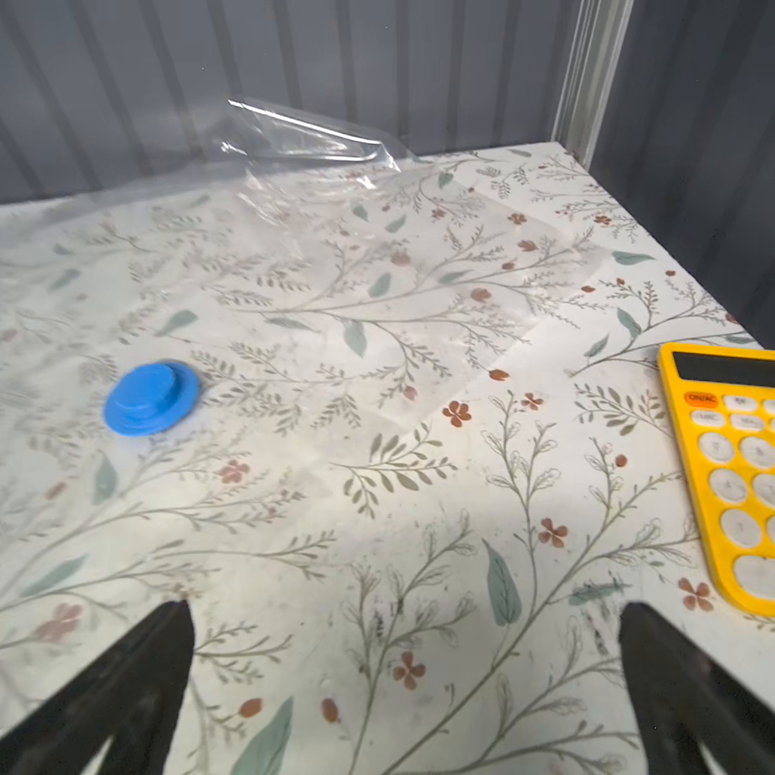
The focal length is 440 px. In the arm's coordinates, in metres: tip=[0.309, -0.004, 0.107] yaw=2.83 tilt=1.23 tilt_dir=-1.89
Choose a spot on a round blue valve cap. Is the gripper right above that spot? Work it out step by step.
Round blue valve cap: pixel (154, 396)
Going straight down, the gripper lands at: (409, 715)
Gap right in the image ≈ -0.141 m
Gap up in the image ≈ 0.129 m
Image right, in the arm's axes = (cos(yaw), sin(yaw)) = (cos(2.83), sin(2.83)) = (-0.952, 0.307)
Image up, in the arm's axes = (-sin(yaw), cos(yaw)) = (-0.307, -0.952)
Move = gap right × image right + gap up × image up = -0.141 × (-0.952, 0.307) + 0.129 × (-0.307, -0.952) = (0.095, -0.166) m
Target = tip + move = (0.309, -0.004) + (0.095, -0.166) = (0.404, -0.170) m
Length of the move = √(0.095² + (-0.166)²) = 0.191 m
Lined up (within 0.02 m)? 0.191 ≥ 0.02, so no
